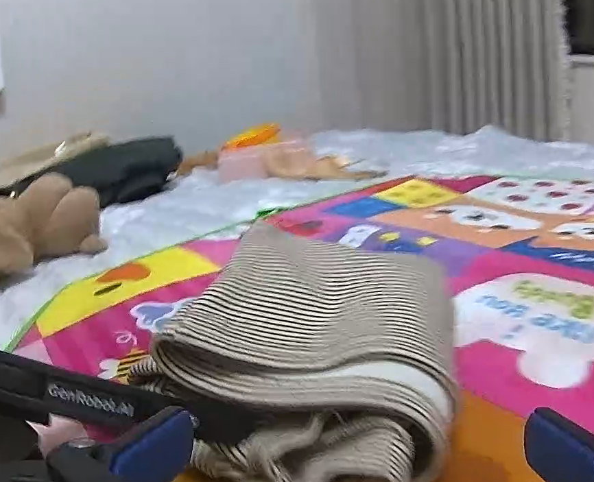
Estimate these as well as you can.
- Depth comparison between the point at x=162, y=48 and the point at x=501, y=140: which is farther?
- That's the point at x=162, y=48.
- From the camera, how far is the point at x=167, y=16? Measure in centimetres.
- About 136.8 cm.
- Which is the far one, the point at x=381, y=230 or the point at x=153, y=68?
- I think the point at x=153, y=68.
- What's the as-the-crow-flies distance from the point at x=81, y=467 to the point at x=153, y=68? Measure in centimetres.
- Estimated: 144.9 cm.
